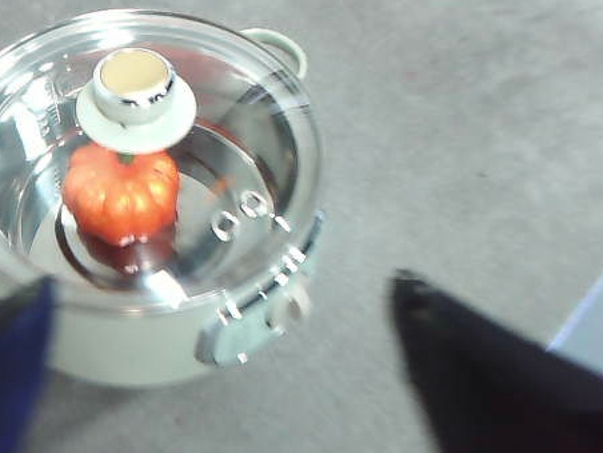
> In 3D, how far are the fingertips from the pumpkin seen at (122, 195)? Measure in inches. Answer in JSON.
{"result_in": 10.9}
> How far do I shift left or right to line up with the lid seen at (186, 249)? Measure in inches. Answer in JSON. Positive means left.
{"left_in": 1.2}
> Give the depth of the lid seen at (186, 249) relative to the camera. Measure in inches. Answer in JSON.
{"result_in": 18.7}
